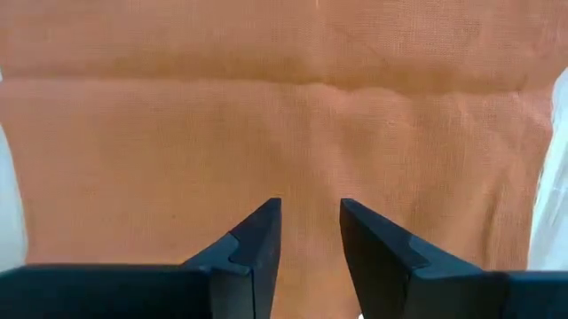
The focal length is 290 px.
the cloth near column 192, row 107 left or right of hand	Left.
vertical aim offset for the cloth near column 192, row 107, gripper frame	Up: 36 millimeters.
